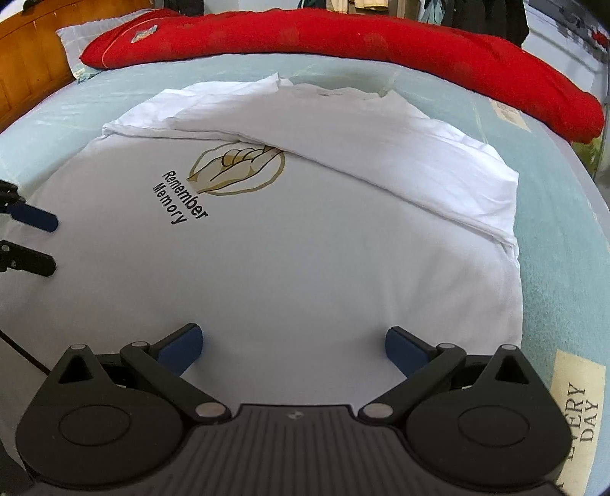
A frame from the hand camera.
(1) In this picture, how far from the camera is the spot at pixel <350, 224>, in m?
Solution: 0.19 m
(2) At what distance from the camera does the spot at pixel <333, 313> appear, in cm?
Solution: 15 cm
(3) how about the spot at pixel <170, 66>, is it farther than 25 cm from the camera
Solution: yes
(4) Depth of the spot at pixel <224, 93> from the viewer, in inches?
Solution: 13 in
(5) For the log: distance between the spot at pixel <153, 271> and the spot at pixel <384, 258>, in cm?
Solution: 15 cm
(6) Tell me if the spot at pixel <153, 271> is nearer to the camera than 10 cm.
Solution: no
